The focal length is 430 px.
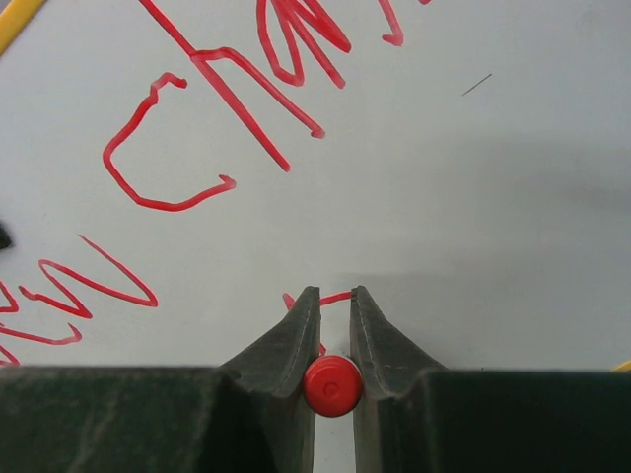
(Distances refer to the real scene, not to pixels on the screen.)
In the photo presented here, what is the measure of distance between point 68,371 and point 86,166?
13.9cm

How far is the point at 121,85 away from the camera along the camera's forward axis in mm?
141

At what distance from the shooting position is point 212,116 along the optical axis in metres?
0.147

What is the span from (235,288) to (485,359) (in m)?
0.126

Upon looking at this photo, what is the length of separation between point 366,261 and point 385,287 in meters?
0.016

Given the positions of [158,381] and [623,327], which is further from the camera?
[623,327]

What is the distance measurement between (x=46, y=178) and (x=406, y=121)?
130 millimetres

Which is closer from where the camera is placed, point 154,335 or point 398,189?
point 398,189

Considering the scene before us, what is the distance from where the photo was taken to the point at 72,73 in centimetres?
13.9

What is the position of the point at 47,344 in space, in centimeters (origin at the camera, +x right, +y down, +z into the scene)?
(-12.0, 4.9, 19.8)

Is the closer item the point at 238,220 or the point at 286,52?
the point at 286,52

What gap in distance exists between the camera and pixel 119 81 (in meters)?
0.141

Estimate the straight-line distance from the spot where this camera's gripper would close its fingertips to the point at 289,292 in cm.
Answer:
3.9

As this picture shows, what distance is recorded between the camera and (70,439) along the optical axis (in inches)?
1.23

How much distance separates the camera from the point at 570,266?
7.03 inches

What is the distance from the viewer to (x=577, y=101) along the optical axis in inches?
5.70

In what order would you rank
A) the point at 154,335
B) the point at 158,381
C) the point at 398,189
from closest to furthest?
the point at 158,381 → the point at 398,189 → the point at 154,335

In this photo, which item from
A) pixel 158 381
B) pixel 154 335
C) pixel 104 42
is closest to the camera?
pixel 158 381

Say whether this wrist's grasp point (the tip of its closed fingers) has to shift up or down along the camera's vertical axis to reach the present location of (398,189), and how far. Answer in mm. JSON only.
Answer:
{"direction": "up", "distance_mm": 38}

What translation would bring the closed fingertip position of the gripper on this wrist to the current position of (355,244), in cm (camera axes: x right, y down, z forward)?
(0.9, -1.7, 2.3)

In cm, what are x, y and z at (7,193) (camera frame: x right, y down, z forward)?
(-11.1, -1.5, 16.0)

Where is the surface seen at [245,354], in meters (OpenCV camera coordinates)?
(-0.014, 0.024, 0.088)

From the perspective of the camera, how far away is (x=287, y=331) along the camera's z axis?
0.101 metres

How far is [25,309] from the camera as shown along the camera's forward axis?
0.188 metres

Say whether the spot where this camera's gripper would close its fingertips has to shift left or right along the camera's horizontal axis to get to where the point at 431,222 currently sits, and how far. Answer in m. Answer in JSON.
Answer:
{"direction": "right", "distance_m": 0.039}

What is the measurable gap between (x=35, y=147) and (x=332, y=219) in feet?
0.350

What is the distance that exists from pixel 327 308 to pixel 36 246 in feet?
0.389
